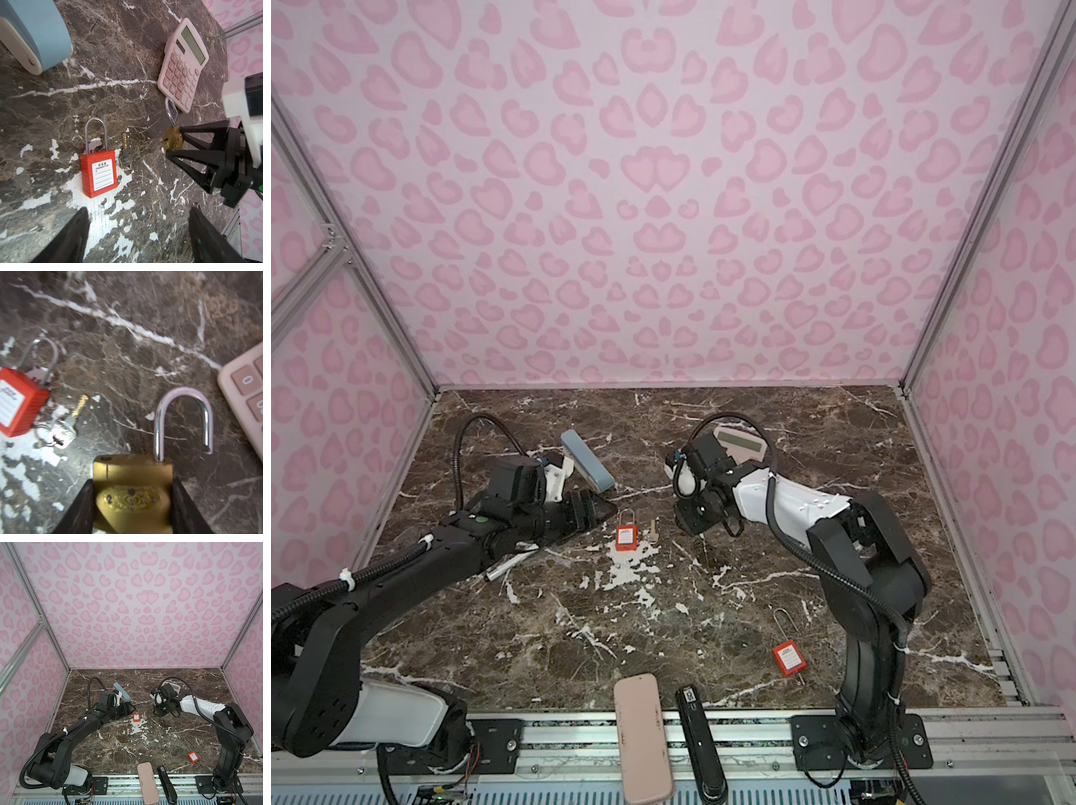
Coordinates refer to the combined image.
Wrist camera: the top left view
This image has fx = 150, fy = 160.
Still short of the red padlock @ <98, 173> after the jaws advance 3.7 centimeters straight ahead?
yes
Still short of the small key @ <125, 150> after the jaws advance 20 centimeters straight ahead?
no
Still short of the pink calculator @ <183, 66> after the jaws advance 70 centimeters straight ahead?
no
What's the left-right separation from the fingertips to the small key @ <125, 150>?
left: 1.5 centimeters
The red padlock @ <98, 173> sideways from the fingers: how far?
left: 4.3 centimeters
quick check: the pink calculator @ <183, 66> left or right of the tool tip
right
